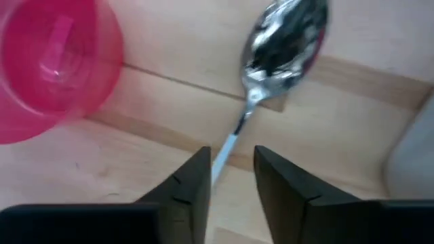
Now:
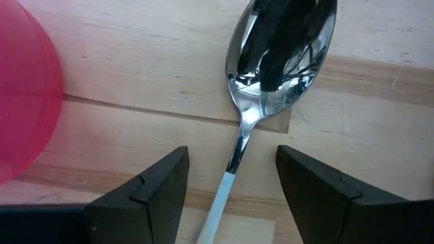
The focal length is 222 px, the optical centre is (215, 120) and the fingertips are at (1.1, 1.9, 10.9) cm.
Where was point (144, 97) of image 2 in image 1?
[180, 71]
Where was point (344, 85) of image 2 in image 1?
[333, 81]
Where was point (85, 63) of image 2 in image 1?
[140, 41]
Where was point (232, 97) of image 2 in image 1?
[243, 79]
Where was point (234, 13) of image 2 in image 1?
[255, 14]
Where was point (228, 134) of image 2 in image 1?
[236, 106]
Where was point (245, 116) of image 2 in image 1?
[250, 95]
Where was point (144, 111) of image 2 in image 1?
[179, 81]
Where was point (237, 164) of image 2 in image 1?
[240, 129]
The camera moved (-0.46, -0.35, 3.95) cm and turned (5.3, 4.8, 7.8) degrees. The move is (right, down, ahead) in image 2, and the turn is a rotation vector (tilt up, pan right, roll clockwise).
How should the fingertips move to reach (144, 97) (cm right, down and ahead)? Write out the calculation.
Same point in image 1: (180, 71)
Lens distortion: small, but the parallax is too slight for a reliable depth
Depth ≈ 11.2 cm
Right of the camera = (x - centre x) · depth / focal length = (144 - 215) · 11.2 / 222 = -3.6 cm
Down from the camera = (y - centre y) · depth / focal length = (97 - 120) · 11.2 / 222 = -1.2 cm
Offset = (right, down, depth) - fingertips = (-3.6, -1.2, 11.2) - (1.1, 1.9, 10.9) = (-4.7, -3.1, 0.3) cm
Between the fingers? no
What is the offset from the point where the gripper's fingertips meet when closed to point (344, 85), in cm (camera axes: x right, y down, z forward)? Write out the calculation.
Same point in image 1: (333, 81)
Lens distortion: small
Without the rotation = (333, 81) rotated by (-5.3, -4.8, -7.8) degrees = (304, 89)
Parallax in x = 304 - 344 = -40 px
Pixels from centre = 304 - 215 = 89 px
Depth = (focal length · move right - pixels from centre · move ahead) / parallax = (222 · (-0.46) - 89 · 3.95) / (-40) = (-102.12 - 351.55) / (-40) = -453.67 / (-40) = 11.3 cm
Right of the camera = (x - centre x) · depth / focal length = (344 - 215) · 11.3 / 222 = 6.6 cm
Down from the camera = (y - centre y) · depth / focal length = (85 - 120) · 11.3 / 222 = -1.8 cm
Offset = (right, down, depth) - fingertips = (6.6, -1.8, 11.3) - (1.1, 1.9, 10.9) = (5.5, -3.7, 0.4) cm
Between the fingers? no
